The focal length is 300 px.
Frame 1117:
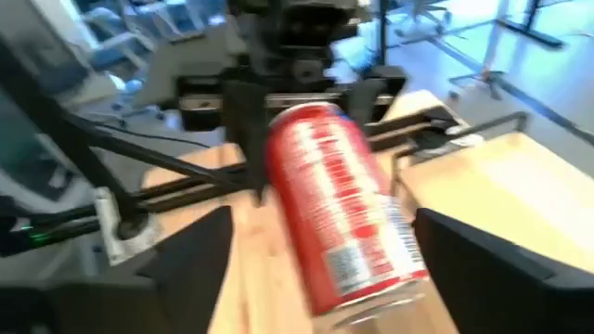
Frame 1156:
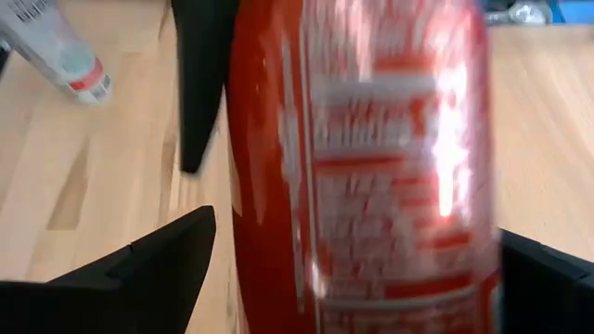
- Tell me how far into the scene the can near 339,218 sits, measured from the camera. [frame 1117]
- 5.8 inches.
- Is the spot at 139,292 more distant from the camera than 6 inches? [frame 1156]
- no
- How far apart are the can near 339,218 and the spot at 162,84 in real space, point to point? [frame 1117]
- roughly 40.0 inches
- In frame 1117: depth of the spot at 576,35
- Maybe 98.9 inches.
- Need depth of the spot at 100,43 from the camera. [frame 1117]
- The spot at 100,43 sits about 107.9 inches away.
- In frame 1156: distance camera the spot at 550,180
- 9.0 inches from the camera.
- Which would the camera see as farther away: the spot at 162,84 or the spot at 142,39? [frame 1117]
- My answer is the spot at 142,39.
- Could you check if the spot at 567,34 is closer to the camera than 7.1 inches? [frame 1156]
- no
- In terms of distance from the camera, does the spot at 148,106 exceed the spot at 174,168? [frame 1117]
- yes
